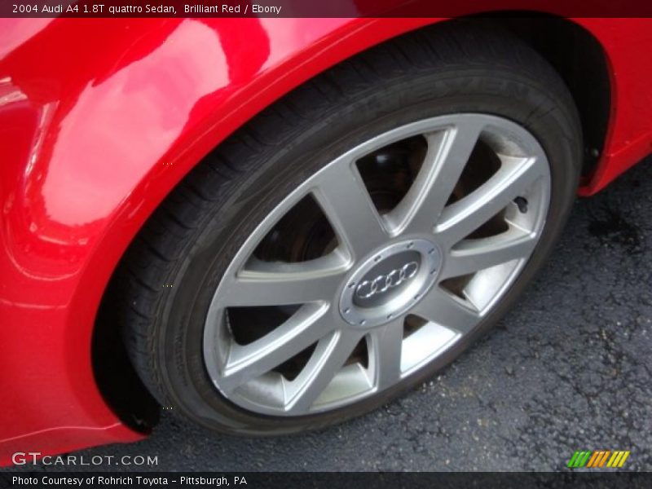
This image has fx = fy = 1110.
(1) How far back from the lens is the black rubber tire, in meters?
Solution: 1.21 metres.
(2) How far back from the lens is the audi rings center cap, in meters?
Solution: 1.42 metres.
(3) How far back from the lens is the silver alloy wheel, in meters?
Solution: 1.39 metres.
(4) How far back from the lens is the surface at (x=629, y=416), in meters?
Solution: 1.58 metres.
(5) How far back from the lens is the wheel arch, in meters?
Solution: 1.14 metres.
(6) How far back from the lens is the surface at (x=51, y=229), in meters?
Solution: 1.17 metres.
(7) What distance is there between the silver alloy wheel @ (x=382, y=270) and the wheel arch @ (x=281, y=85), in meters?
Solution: 0.33 metres.
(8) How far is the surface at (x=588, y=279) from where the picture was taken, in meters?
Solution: 1.71 metres.
